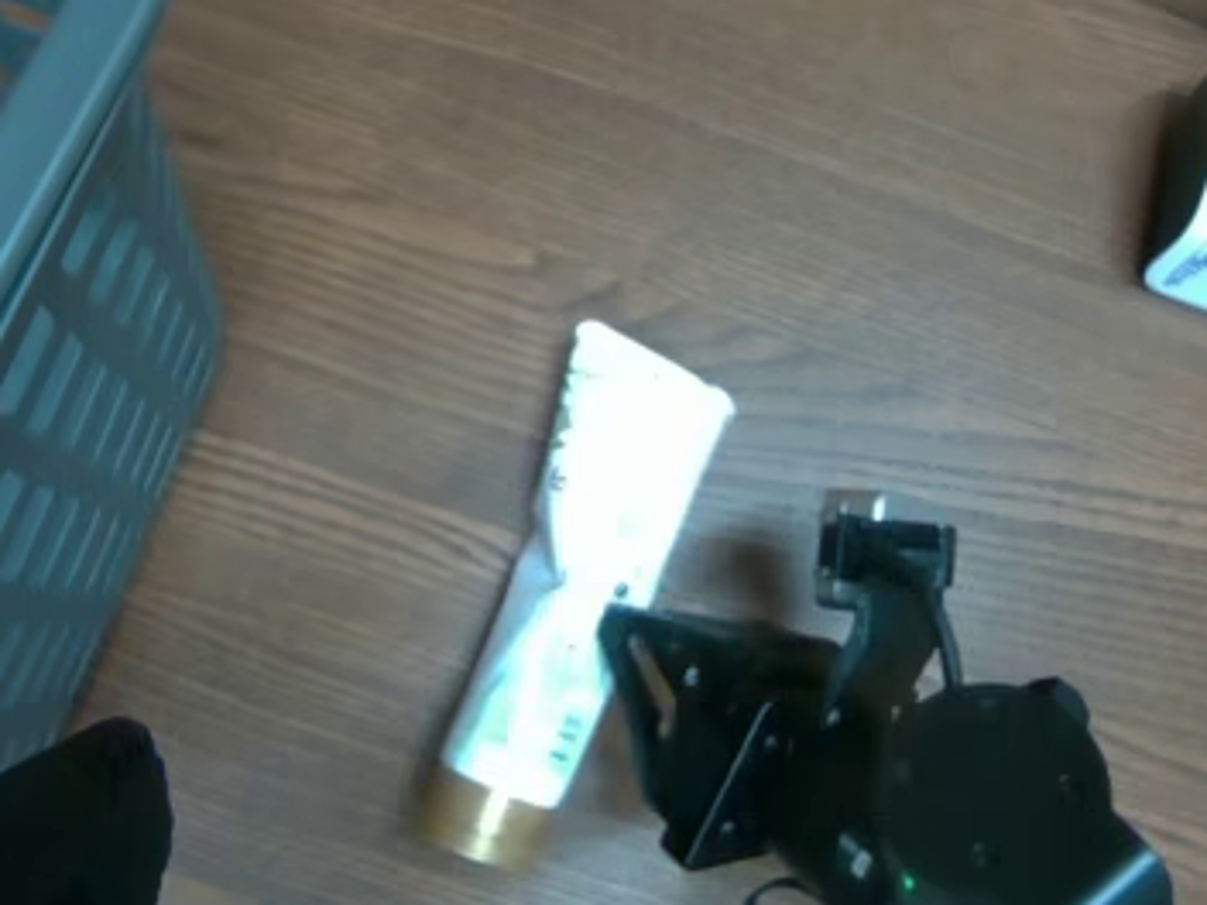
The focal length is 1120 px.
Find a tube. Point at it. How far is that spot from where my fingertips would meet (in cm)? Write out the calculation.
Where the fingertips would meet: at (722, 786), depth ≈ 9.5 cm
Tube: at (639, 423), depth ≈ 46.7 cm
Ahead = object depth - fingertip depth = 46.7 - 9.5 = 37.2 cm
Right of the fingertips ≈ -3.8 cm
Down from the fingertips ≈ -2.1 cm
Total distance = √(ahead² + right² + down²) = √(37.2² + (-3.8)² + (-2.1)²) = 37.5 cm
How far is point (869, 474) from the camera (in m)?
0.51
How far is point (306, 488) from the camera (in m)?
0.46
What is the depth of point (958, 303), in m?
0.54
